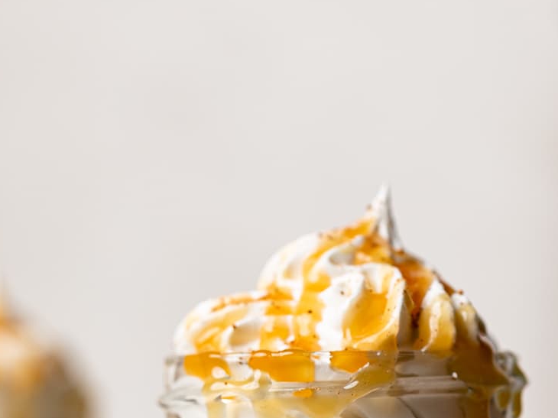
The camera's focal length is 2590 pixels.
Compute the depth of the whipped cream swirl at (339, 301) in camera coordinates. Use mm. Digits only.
462

